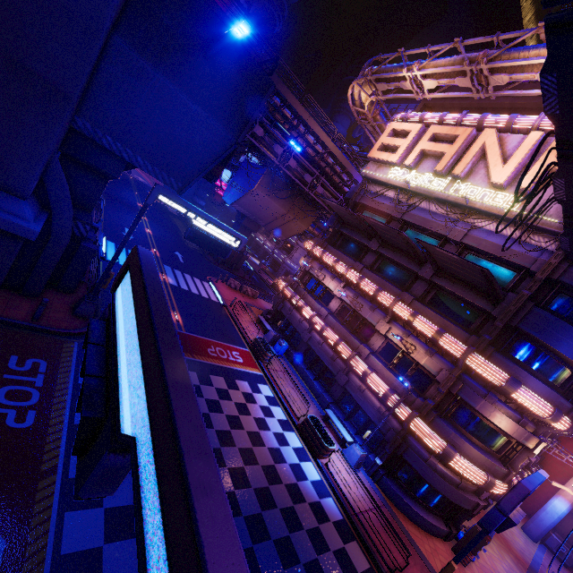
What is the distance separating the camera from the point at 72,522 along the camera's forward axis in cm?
725

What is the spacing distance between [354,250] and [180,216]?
39220mm

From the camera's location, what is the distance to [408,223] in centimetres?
2184

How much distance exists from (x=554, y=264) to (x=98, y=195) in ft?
75.3

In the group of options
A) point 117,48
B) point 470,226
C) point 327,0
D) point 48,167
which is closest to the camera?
point 117,48

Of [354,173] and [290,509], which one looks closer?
[290,509]

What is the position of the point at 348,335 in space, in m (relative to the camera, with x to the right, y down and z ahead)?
(4.69, 3.68, 21.58)

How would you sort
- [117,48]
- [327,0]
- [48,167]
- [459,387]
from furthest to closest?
[327,0] > [459,387] > [48,167] > [117,48]

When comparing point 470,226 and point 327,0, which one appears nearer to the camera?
point 470,226

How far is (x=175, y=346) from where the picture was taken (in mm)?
2887

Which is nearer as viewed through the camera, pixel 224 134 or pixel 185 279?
pixel 224 134

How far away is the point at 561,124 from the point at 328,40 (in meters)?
88.0

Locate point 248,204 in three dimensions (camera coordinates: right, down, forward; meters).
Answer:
(-4.89, -10.53, 36.81)

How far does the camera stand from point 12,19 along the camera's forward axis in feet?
25.3

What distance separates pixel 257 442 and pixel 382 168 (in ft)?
72.6

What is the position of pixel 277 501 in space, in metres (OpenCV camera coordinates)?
(-0.35, 8.75, 11.64)

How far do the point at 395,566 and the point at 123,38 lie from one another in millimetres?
21684

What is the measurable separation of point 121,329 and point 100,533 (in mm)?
7354

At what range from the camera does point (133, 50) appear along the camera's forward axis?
9211 mm

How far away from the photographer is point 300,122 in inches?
1129

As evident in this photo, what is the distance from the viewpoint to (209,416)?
13.4m

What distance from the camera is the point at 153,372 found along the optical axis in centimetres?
257

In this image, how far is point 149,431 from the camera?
7.66ft
